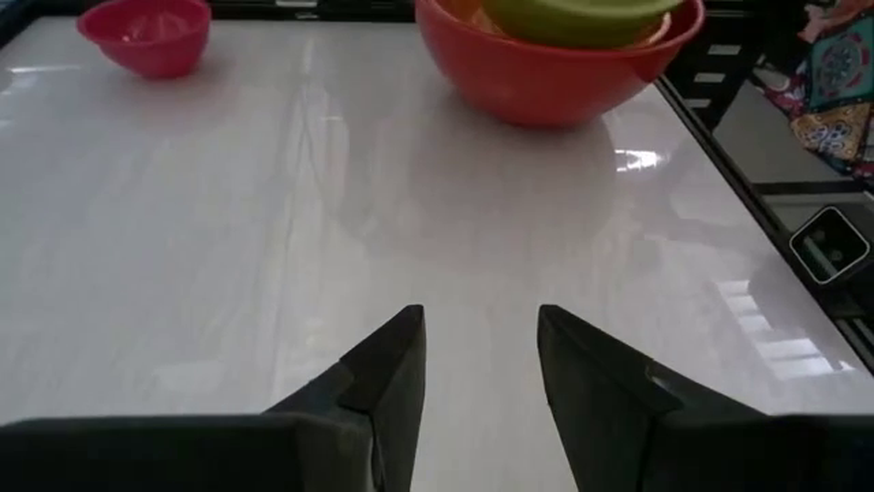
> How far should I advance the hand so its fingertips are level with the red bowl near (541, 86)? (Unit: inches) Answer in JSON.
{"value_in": 10.5}
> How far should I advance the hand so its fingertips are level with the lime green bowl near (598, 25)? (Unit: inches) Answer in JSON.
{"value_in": 9.9}
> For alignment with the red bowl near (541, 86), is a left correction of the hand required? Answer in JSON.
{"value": false}
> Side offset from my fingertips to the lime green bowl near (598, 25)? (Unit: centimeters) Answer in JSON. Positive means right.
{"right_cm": 10.1}
